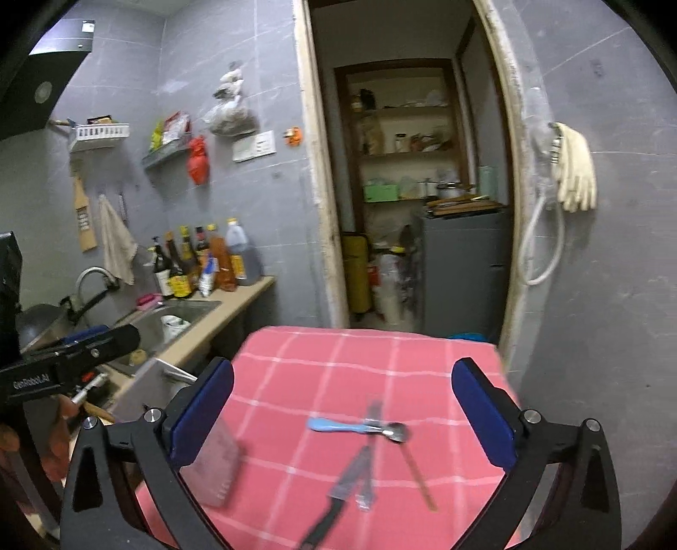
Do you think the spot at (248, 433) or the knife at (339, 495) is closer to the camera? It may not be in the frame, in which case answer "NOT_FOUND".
knife at (339, 495)
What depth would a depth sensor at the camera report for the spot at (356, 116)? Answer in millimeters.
1799
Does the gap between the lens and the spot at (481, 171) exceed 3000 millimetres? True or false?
False.
